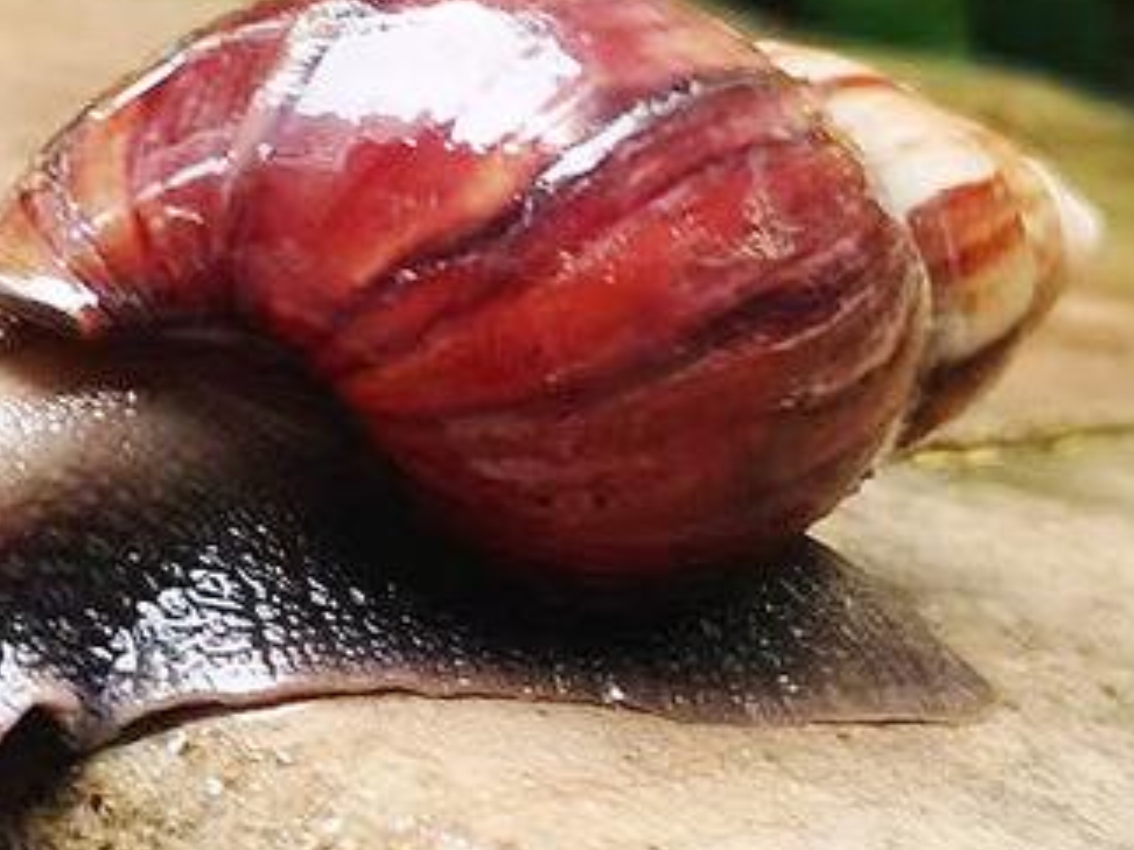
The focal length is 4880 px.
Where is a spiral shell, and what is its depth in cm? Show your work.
Position in the image: (547, 246)
Endpoints: (40, 169), (1034, 320)
Size in the image = √((1034 − 40)² + (320 − 169)²) = 1005 px
Actual size ≈ 7.1 cm
Depth = focal length × actual size ÷ size in the image = 4880 × 7.1 ÷ 1005 = 34.5 cm
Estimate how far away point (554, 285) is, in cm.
33.4
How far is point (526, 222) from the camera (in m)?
0.335
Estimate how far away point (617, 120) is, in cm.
33.8
